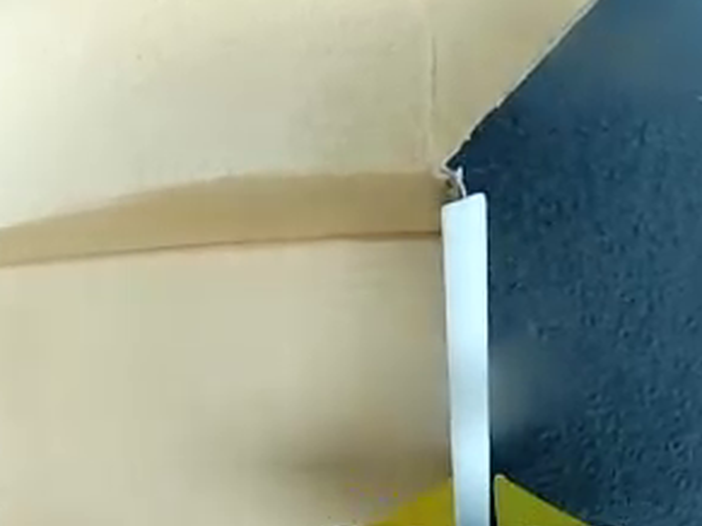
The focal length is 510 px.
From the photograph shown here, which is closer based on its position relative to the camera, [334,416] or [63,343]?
[334,416]

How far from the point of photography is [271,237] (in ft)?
0.385

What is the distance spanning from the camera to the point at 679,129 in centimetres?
9.3

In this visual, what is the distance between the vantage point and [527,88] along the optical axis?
10.3 cm

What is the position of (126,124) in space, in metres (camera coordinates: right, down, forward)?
(-0.065, -0.039, 0.131)

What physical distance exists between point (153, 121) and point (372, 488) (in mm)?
108

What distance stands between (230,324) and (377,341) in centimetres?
3.4

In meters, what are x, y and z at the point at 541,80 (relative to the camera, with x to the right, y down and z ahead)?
(0.040, -0.041, 0.102)

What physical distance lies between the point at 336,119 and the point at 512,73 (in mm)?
41

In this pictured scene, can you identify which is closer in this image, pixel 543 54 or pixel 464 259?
pixel 464 259

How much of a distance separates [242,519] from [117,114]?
113mm

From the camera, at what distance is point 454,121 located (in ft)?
0.351

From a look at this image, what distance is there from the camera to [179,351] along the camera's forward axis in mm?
120

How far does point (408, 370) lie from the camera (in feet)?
0.353

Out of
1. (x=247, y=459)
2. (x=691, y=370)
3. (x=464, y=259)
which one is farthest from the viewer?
(x=247, y=459)

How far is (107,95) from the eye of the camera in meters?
0.134

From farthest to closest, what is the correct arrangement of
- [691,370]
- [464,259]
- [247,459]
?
[247,459]
[691,370]
[464,259]

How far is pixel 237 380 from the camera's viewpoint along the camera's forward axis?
0.115 metres

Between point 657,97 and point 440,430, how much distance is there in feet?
0.295

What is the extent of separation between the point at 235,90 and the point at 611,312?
10.4 cm

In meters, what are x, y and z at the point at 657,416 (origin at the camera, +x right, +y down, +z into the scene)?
(0.066, 0.033, 0.092)

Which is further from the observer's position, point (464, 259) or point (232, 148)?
point (232, 148)

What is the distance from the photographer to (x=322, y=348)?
4.40 inches
